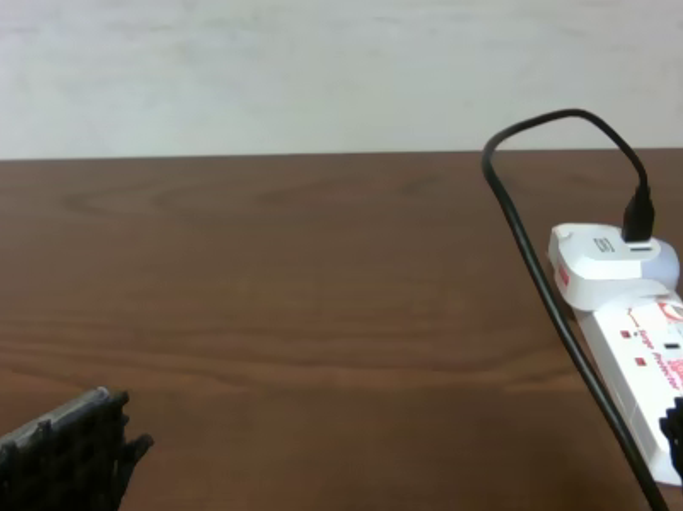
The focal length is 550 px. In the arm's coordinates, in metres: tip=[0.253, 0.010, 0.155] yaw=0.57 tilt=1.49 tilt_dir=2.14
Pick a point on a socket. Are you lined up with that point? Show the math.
Socket: at (649, 353)
Spot straight below the gripper: below the image
Offset right in the image ≈ 0.139 m
Offset up in the image ≈ 0.172 m
Image right, in the arm's axes = (cos(yaw), sin(yaw)) = (cos(0.57), sin(0.57)) = (0.842, 0.540)
Image up, in the arm's axes = (-sin(yaw), cos(yaw)) = (-0.540, 0.842)
Move = offset right × image right + offset up × image up = 0.139 × (0.842, 0.540) + 0.172 × (-0.540, 0.842) = (0.024, 0.220) m
New position = tip + move = (0.253, 0.010) + (0.024, 0.220) = (0.277, 0.230) m
Distance to move = √(0.024² + 0.220²) = 0.221 m
Lined up (within 0.02 m)? 0.221 ≥ 0.02, so no
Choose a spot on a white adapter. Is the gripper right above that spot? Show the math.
White adapter: at (614, 259)
Spot straight below the gripper: below the image
Offset right in the image ≈ 0.132 m
Offset up in the image ≈ 0.222 m
Image right, in the arm's axes = (cos(yaw), sin(yaw)) = (cos(0.57), sin(0.57)) = (0.842, 0.540)
Image up, in the arm's axes = (-sin(yaw), cos(yaw)) = (-0.540, 0.842)
Move = offset right × image right + offset up × image up = 0.132 × (0.842, 0.540) + 0.222 × (-0.540, 0.842) = (-0.009, 0.258) m
New position = tip + move = (0.253, 0.010) + (-0.009, 0.258) = (0.244, 0.268) m
Distance to move = √((-0.009)² + 0.258²) = 0.258 m
Lined up (within 0.02 m)? 0.258 ≥ 0.02, so no
